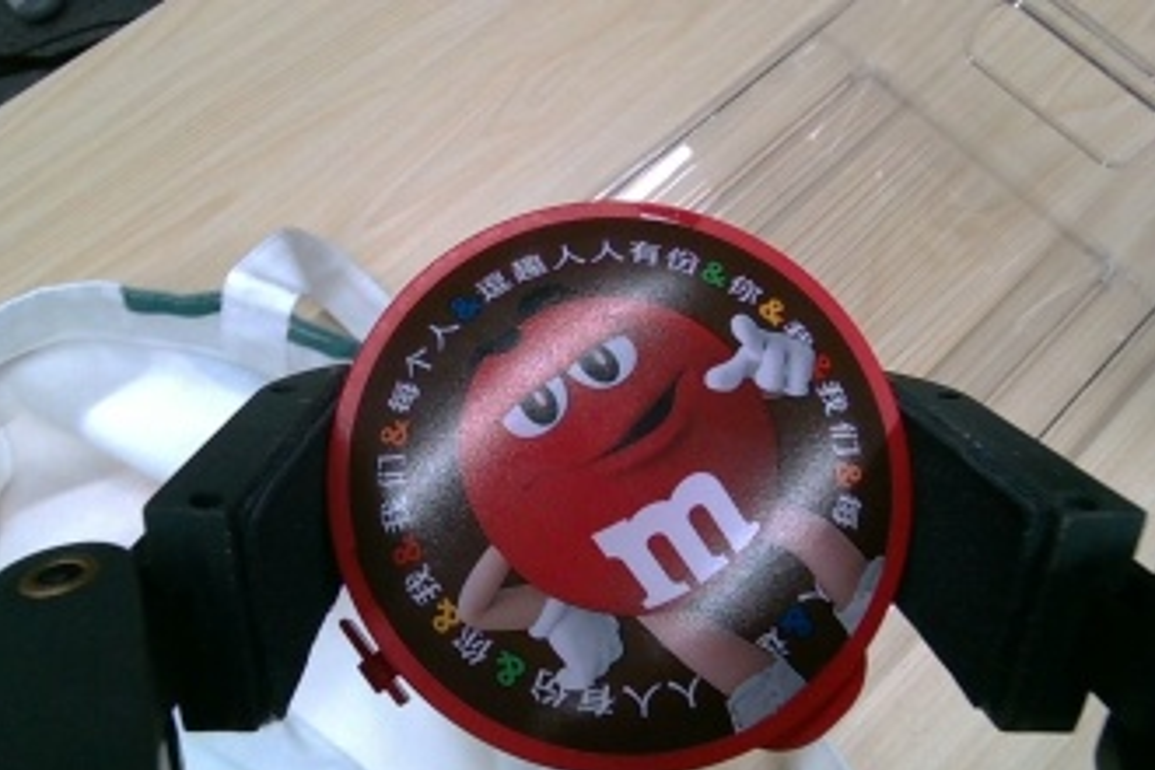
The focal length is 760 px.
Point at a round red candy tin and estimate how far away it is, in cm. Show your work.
Pixel: (621, 488)
Edge pixels: (330, 488), (908, 488)
Span in pixels = 908 − 330 = 578 px
Actual span ≈ 6.5 cm
Depth = focal length × actual span / span in pixels = 760 × 6.5 / 578 = 8.5 cm
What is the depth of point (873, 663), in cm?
29.4
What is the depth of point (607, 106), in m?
0.364
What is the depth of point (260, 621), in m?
0.072
